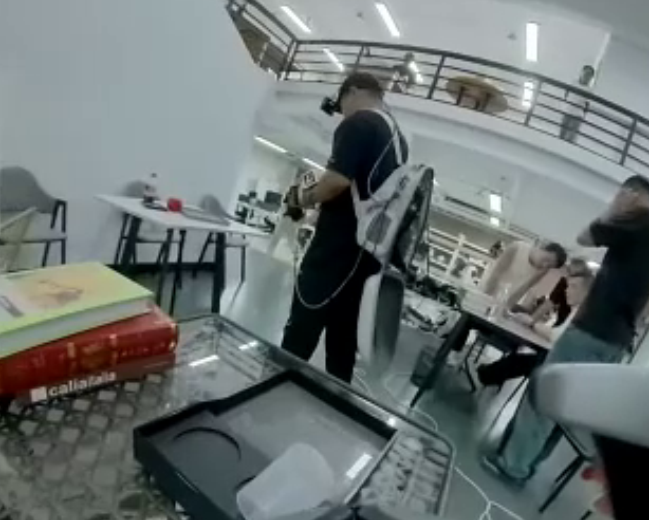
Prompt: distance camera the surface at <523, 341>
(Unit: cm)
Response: 157.5 cm.

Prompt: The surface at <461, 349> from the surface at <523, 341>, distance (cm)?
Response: About 125.9 cm.

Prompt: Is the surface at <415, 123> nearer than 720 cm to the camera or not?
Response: Yes

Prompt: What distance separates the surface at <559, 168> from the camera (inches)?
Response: That's 131.8 in.

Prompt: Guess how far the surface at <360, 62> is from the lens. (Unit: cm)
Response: That's 483.0 cm.

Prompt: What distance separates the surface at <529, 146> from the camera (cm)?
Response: Around 350.7 cm.

